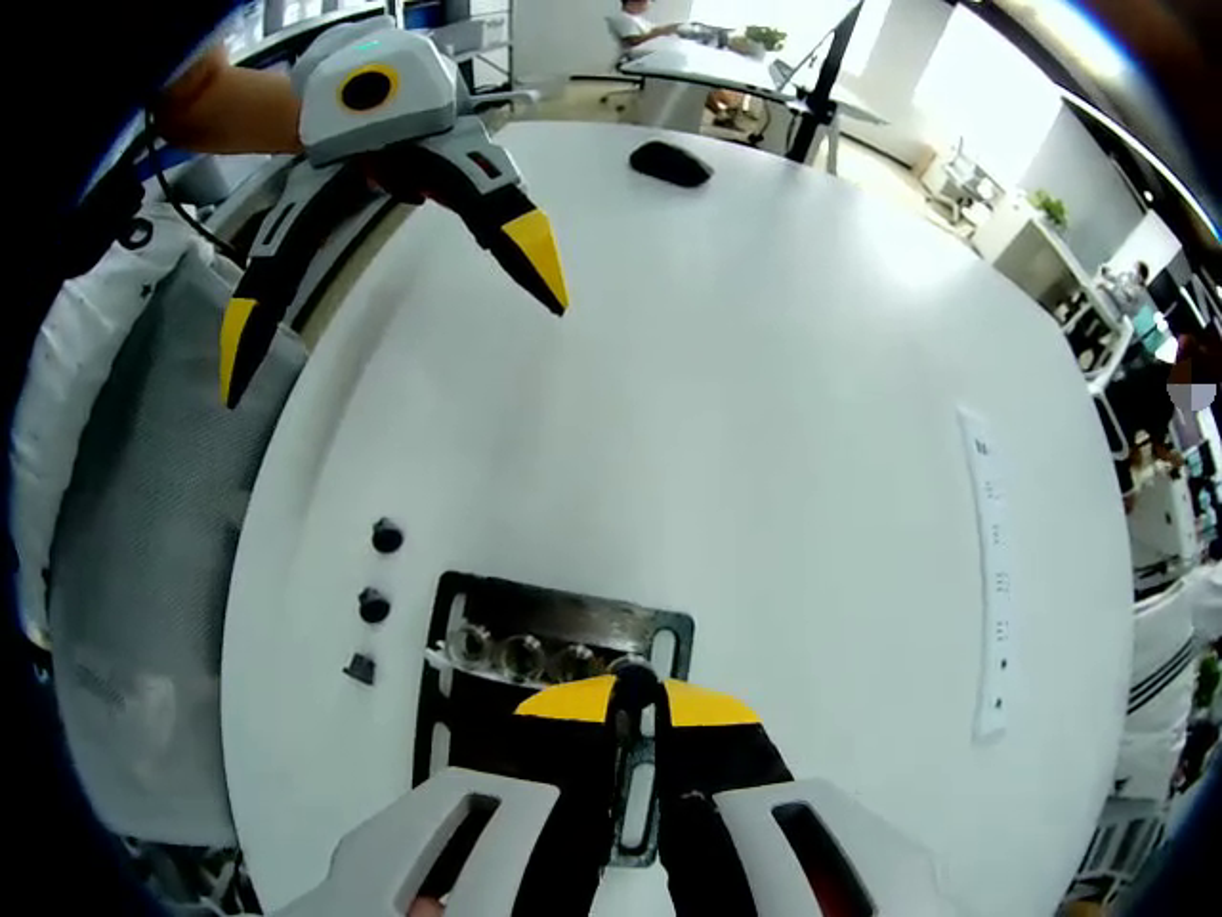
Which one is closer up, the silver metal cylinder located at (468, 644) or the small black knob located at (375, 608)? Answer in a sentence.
Of the silver metal cylinder located at (468, 644) and the small black knob located at (375, 608), nearest the camera position is the silver metal cylinder.
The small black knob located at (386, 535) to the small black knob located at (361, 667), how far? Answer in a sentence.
distance from the small black knob located at (386, 535) to the small black knob located at (361, 667) is roughly 7.6 cm
